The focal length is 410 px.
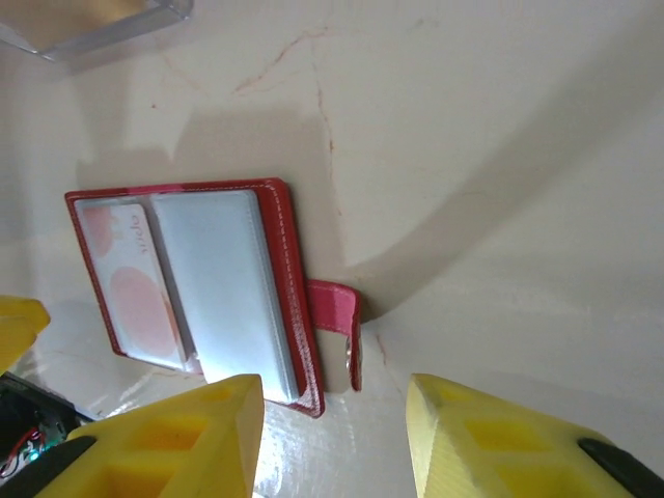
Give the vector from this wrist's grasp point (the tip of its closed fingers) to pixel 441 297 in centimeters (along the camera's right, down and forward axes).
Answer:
(3.5, -1.8, 3.9)

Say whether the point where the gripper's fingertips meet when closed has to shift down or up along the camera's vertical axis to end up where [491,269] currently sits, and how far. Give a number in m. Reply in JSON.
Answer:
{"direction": "up", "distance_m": 0.028}

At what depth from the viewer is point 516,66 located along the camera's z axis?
10.2 centimetres

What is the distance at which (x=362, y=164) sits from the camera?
13.3 centimetres

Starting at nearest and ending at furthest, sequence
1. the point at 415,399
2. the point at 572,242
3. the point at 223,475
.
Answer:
the point at 223,475 → the point at 415,399 → the point at 572,242

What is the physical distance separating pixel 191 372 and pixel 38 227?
158mm

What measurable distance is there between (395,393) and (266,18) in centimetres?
14.2

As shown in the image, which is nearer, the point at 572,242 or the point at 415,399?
the point at 415,399

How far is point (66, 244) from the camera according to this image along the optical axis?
0.851 feet

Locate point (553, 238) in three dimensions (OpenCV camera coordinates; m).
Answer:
(0.061, -0.003, 0.110)

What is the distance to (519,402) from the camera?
13.1cm

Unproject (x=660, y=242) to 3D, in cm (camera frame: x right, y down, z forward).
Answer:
(8.0, -0.2, 9.8)

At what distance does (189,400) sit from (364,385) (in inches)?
3.94

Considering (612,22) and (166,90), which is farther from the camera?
(166,90)

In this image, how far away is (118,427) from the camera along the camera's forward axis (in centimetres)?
6.6

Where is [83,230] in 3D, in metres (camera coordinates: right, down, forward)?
(-0.137, -0.010, 0.225)

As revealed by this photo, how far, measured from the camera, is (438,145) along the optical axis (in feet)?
0.387

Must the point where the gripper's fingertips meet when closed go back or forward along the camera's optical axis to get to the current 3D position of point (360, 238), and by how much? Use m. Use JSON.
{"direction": "forward", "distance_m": 0.048}

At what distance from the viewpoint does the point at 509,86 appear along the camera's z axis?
104mm

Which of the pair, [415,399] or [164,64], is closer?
[415,399]

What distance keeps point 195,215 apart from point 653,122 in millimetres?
152

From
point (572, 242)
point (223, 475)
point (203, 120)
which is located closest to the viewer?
point (223, 475)

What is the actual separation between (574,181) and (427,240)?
43mm

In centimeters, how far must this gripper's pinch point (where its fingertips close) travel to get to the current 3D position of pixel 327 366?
7.9

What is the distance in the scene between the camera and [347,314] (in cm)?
15.4

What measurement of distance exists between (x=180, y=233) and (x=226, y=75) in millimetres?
70

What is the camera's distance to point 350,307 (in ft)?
0.499
